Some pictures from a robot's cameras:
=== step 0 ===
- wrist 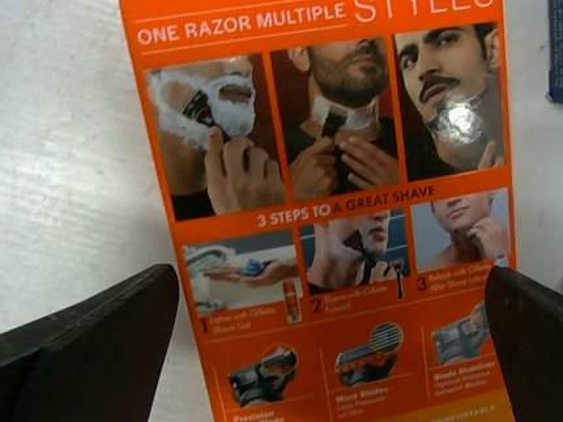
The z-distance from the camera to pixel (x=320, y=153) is 5.3 inches.
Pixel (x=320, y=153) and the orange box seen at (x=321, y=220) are 0.7 inches apart.
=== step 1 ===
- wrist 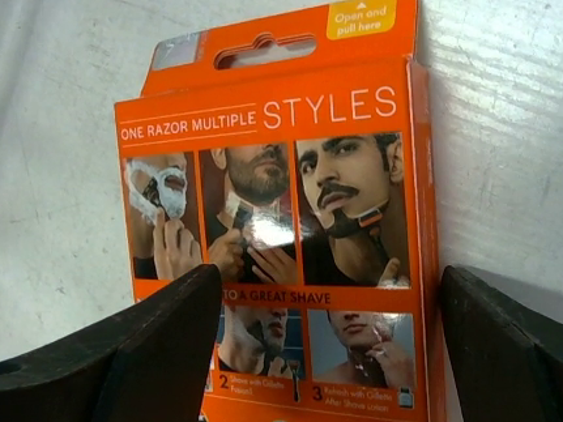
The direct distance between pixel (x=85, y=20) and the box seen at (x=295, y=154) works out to 4.9 inches.
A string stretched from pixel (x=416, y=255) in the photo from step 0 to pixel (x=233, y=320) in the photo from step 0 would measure 2.1 inches.
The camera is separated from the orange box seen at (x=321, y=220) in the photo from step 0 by 5.5 inches.
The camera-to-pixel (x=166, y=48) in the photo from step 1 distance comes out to 7.2 inches.
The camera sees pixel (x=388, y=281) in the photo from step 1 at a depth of 5.1 inches.
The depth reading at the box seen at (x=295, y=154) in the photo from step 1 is 5.4 inches.
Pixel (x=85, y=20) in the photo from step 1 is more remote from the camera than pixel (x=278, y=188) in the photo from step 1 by 2.7 inches.
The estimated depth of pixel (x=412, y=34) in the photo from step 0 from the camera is 5.1 inches.
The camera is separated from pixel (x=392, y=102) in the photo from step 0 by 5.2 inches.
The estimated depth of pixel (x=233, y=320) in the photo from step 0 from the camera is 5.7 inches.
